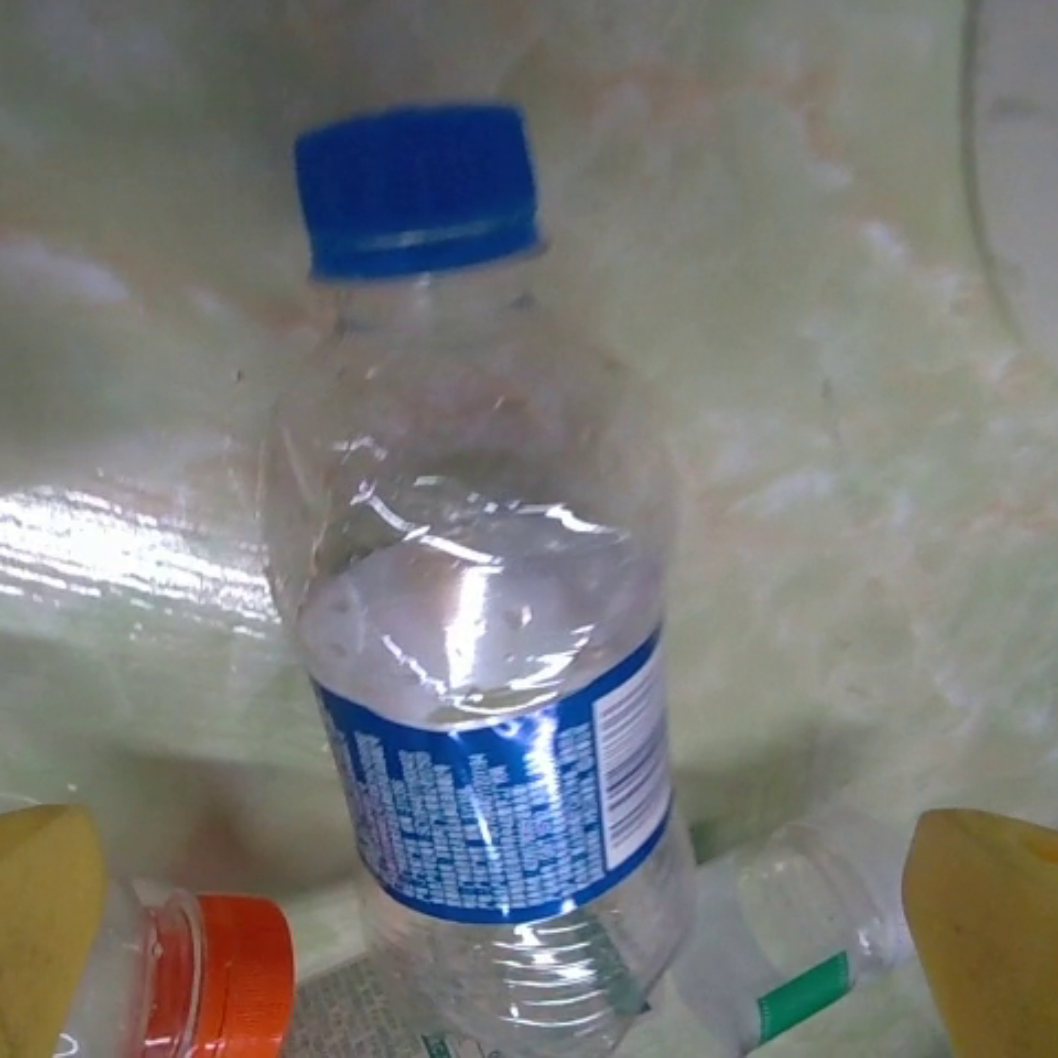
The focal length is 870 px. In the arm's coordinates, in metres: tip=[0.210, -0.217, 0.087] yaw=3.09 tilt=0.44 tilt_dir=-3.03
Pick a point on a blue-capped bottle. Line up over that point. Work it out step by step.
Blue-capped bottle: at (481, 682)
Where the gripper would land: (429, 687)
Gap right in the image: about 0.006 m
Gap up in the image: about 0.000 m
Image right, in the arm's axes = (cos(yaw), sin(yaw)) = (cos(3.09), sin(3.09)) = (-0.999, 0.052)
Image up, in the arm's axes = (-sin(yaw), cos(yaw)) = (-0.052, -0.999)
Move = gap right * image right + gap up * image up = 0.006 * (-0.999, 0.052) + 0.000 * (-0.052, -0.999) = (-0.006, 0.000) m
Goal = tip + move = (0.210, -0.217) + (-0.006, 0.000) = (0.204, -0.217) m
Length of the move = sqrt((-0.006)^2 + 0.000^2) = 0.006 m
Already lined up (within 0.02 m)? 0.006 < 0.02, so yes
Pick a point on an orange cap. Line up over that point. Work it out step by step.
Orange cap: at (241, 970)
Where the gripper would land: (429, 687)
Gap right in the image: about -0.029 m
Gap up in the image: about -0.066 m
Image right, in the arm's axes = (cos(yaw), sin(yaw)) = (cos(3.09), sin(3.09)) = (-0.999, 0.052)
Image up, in the arm's axes = (-sin(yaw), cos(yaw)) = (-0.052, -0.999)
Move = gap right * image right + gap up * image up = -0.029 * (-0.999, 0.052) + (-0.066) * (-0.052, -0.999) = (0.032, 0.064) m
Goal = tip + move = (0.210, -0.217) + (0.032, 0.064) = (0.242, -0.153) m
Length of the move = sqrt(0.032^2 + 0.064^2) = 0.072 m
Already lined up (within 0.02 m)? 0.072 >= 0.02, so no
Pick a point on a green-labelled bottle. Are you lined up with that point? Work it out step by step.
Green-labelled bottle: at (812, 937)
Where the gripper would land: (429, 687)
Gap right in the image: about 0.100 m
Gap up in the image: about -0.110 m
Image right, in the arm's axes = (cos(yaw), sin(yaw)) = (cos(3.09), sin(3.09)) = (-0.999, 0.052)
Image up, in the arm's axes = (-sin(yaw), cos(yaw)) = (-0.052, -0.999)
Move = gap right * image right + gap up * image up = 0.100 * (-0.999, 0.052) + (-0.110) * (-0.052, -0.999) = (-0.094, 0.115) m
Goal = tip + move = (0.210, -0.217) + (-0.094, 0.115) = (0.116, -0.102) m
Length of the move = sqrt((-0.094)^2 + 0.115^2) = 0.149 m
Lined up (within 0.02 m)? 0.149 >= 0.02, so no
